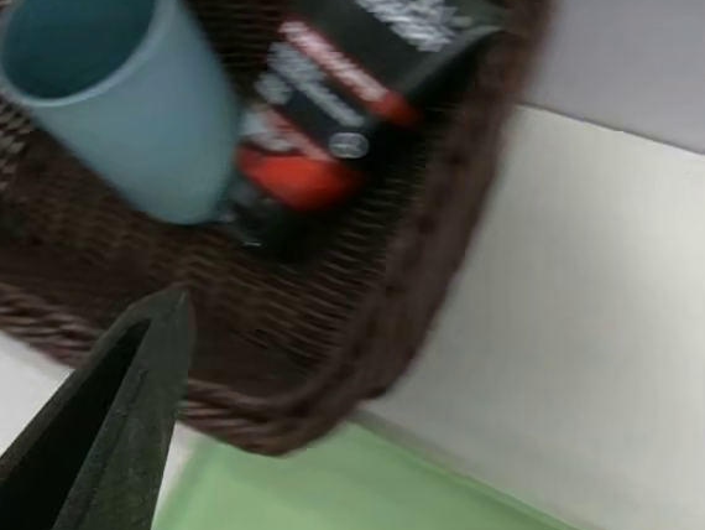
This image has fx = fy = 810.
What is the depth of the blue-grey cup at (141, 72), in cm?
31.1
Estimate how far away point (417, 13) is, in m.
0.293
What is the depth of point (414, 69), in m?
0.297
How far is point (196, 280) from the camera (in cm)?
37.7
